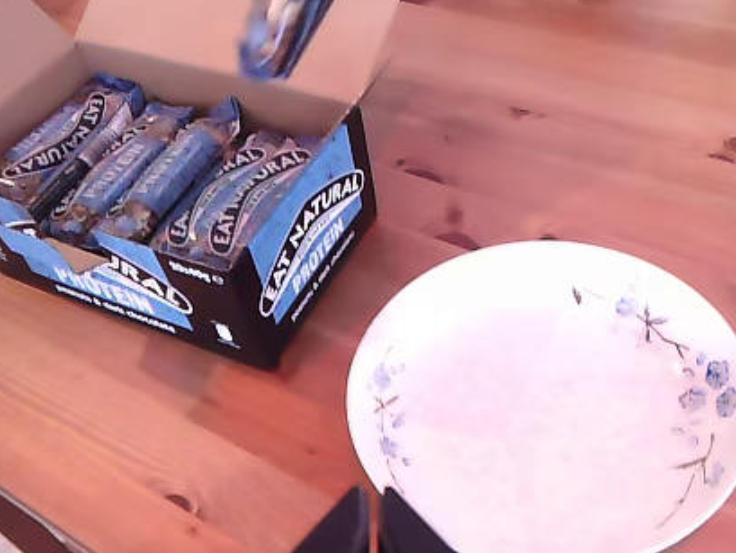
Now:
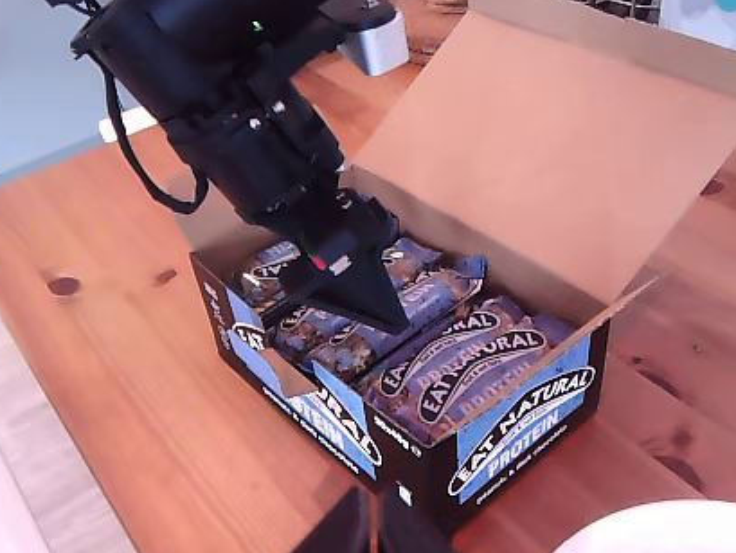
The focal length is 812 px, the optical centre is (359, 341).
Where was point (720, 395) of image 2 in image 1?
[477, 170]
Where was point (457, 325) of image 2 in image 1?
[227, 166]
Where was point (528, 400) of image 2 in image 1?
[309, 210]
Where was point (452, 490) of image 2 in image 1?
[264, 311]
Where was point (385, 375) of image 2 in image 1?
[171, 228]
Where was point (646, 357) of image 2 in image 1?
[408, 157]
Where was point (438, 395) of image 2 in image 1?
[225, 228]
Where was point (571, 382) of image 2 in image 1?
[344, 188]
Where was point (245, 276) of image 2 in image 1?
out of view
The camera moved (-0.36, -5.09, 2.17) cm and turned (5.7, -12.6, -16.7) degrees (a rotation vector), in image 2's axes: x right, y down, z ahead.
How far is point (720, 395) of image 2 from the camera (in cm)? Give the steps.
Match in image 1: (477, 170)
Lens distortion: small
Corrected for the turn = (477, 170) rotated by (-5.7, 12.6, 16.7) degrees = (699, 314)
Disparity in y = 314 − 395 = -81 px
Pixels from centre = 314 − 341 = -27 px
Depth = (focal length × move down − pixels from centre × move ahead) / disparity = (812 × (-5.09) − (-27) × 2.17) / (-81) = (-4133.08 − (-58.59)) / (-81) = -4074.49 / (-81) = 50.3 cm
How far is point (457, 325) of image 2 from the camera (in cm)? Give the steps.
Match in image 1: (227, 166)
Lens distortion: small
Corrected for the turn = (227, 166) rotated by (-5.7, 12.6, 16.7) degrees = (448, 245)
Disparity in y = 245 − 325 = -80 px
Pixels from centre = 245 − 341 = -96 px
Depth = (focal length × move down − pixels from centre × move ahead) / disparity = (812 × (-5.09) − (-96) × 2.17) / (-80) = (-4133.08 − (-208.32)) / (-80) = -3924.76 / (-80) = 49.1 cm
